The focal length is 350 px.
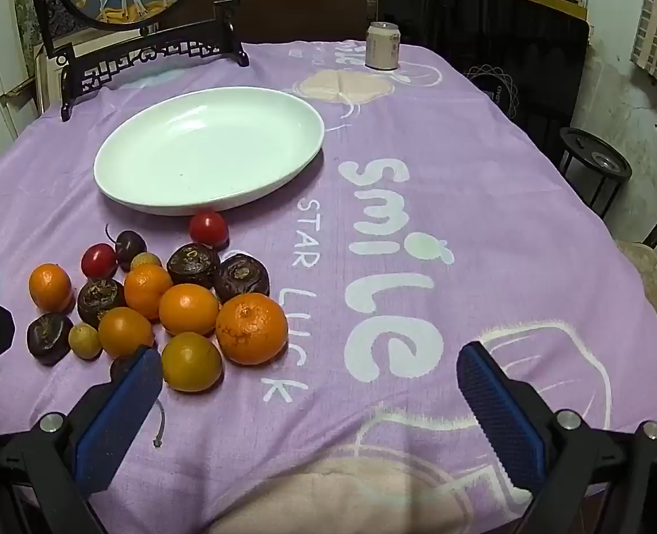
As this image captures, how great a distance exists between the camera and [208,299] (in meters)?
0.218

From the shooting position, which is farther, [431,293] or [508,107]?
[508,107]

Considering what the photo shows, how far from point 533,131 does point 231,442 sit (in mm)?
1661

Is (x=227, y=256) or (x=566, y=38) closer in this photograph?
(x=227, y=256)

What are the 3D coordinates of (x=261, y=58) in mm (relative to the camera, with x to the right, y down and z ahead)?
(-135, -426, 622)

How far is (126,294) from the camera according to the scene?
0.213m

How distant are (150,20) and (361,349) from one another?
0.689 meters

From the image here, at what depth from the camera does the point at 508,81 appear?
1.171 m

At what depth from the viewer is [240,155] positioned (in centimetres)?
35.9

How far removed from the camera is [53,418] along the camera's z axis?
0.060 metres

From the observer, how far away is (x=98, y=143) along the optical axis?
394 mm

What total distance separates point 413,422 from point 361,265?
0.127 m

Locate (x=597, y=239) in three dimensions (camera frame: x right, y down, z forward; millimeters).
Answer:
(276, -23, 283)

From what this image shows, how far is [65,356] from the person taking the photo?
0.647 ft

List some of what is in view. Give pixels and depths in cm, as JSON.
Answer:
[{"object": "pale can", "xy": [382, 44], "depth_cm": 54.9}, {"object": "empty white plate", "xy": [117, 181], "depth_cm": 31.5}]

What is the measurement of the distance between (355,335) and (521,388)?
0.154 meters

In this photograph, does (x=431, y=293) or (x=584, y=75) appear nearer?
(x=431, y=293)

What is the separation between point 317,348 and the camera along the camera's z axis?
0.223 metres
